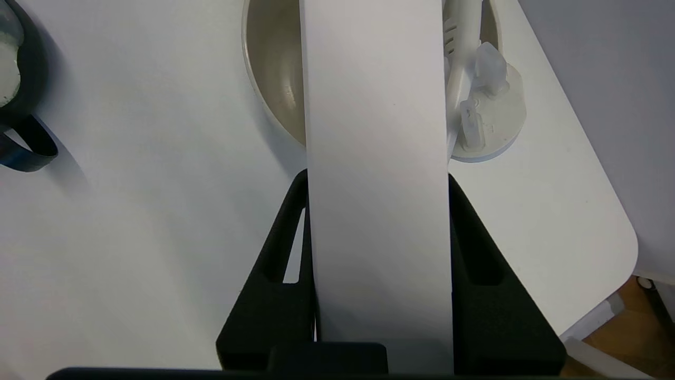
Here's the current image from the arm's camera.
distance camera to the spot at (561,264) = 10 in
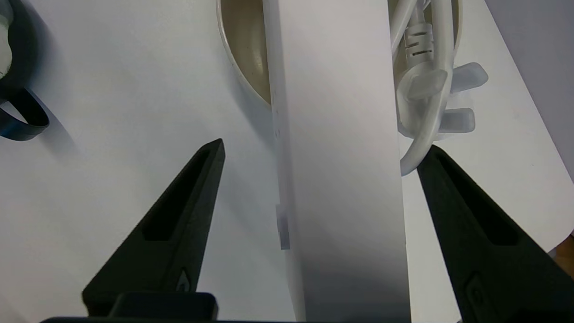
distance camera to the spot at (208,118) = 8 in
